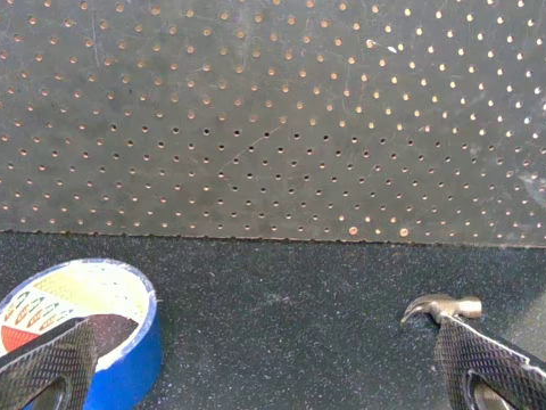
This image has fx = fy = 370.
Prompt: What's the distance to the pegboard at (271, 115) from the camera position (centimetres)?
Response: 30.5

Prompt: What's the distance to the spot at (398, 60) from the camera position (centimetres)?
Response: 29.5

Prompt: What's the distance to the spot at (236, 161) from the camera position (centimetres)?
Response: 31.8

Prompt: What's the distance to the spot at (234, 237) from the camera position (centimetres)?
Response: 34.7

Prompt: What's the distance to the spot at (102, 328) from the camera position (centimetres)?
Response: 25.2

